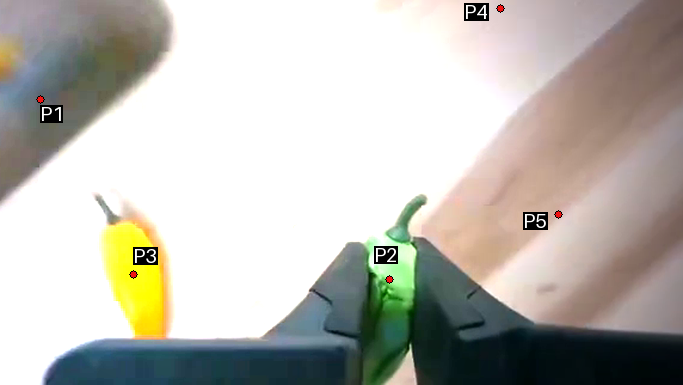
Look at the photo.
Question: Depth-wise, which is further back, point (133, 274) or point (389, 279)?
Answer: That would be point (133, 274).

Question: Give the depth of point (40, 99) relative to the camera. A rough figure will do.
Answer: Around 13 cm.

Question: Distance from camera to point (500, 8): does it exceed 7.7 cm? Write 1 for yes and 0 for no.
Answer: 1

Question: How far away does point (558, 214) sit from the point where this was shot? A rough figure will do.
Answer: The camera is 16 cm from point (558, 214).

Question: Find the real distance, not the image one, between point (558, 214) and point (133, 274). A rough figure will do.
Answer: 17 cm or so.

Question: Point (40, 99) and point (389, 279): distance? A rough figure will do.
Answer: Straight line: 13 cm.

